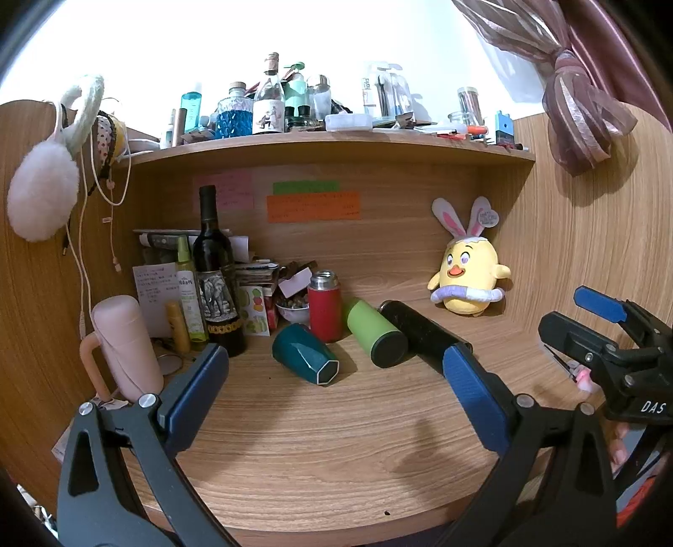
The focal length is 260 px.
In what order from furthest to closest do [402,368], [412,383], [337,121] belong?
[402,368]
[412,383]
[337,121]

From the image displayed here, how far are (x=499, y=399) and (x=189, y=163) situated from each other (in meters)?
0.503

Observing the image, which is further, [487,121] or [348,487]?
[487,121]

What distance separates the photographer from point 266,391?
1.118 ft

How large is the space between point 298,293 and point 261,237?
15.5 cm

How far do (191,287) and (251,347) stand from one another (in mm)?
160

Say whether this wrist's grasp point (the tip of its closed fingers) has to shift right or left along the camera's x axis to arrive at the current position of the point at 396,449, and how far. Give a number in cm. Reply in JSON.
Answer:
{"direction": "right", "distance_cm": 6.7}

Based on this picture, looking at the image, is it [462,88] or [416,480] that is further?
[462,88]

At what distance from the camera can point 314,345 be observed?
1.184 feet

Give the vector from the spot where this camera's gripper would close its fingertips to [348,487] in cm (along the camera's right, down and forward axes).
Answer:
(1.2, 17.7, 5.9)

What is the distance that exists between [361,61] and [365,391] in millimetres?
659

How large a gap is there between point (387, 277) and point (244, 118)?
472 millimetres

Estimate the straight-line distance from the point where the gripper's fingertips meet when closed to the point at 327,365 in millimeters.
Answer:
227

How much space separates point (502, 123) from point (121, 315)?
0.745 metres

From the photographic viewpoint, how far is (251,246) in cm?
56.5

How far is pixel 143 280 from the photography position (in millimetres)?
382

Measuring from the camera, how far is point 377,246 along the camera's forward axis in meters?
0.604

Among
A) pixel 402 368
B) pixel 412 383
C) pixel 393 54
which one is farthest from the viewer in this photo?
pixel 393 54

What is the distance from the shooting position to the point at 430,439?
242 mm

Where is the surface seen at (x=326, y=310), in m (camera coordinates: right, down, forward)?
(-0.018, 0.066, 0.454)

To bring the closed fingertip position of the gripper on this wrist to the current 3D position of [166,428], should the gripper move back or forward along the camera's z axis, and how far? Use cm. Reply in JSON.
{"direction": "back", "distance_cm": 7.5}

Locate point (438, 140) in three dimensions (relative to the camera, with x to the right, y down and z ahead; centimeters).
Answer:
(15.7, -20.4, 34.0)

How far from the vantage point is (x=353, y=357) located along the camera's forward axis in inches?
16.83

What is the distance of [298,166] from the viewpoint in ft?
1.743

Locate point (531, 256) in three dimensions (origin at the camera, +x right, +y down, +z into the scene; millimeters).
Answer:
(401, -33, 422)

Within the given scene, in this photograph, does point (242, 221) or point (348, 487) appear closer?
point (348, 487)

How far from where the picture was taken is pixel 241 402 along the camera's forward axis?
313 millimetres
